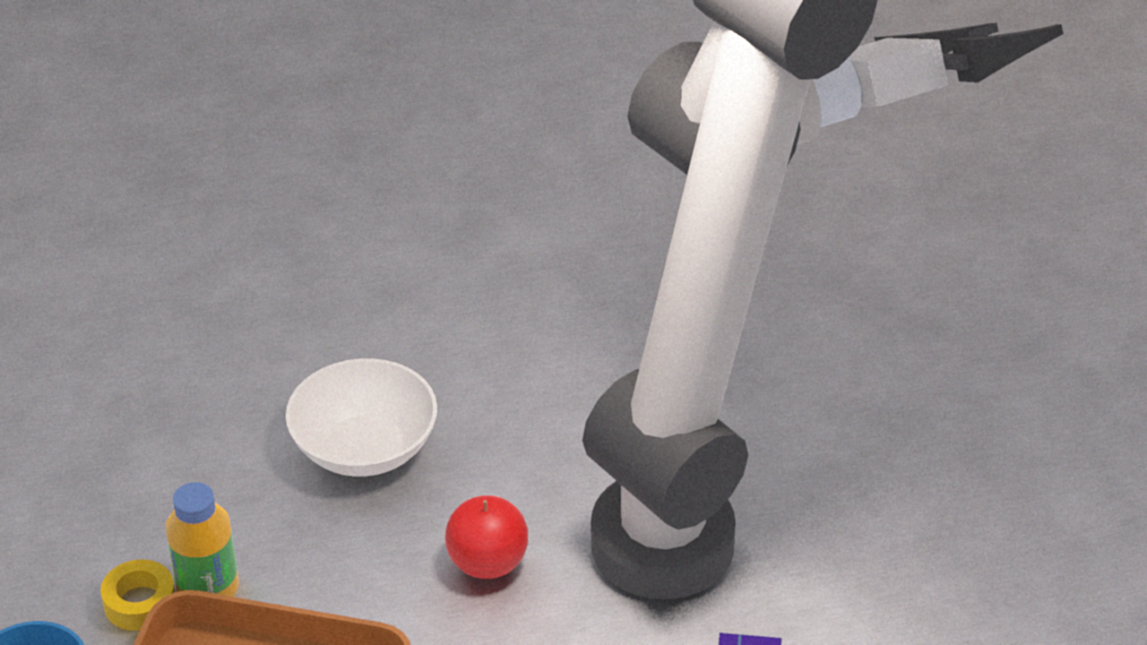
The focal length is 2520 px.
The range from the camera to the bottle at pixel <201, 542> is 1.87m.
The bowl at pixel <361, 416> lies at roughly 2.06m from the camera.
When the point at <479, 43> and the point at <120, 410> are compared by camera distance, the farther is the point at <479, 43>.
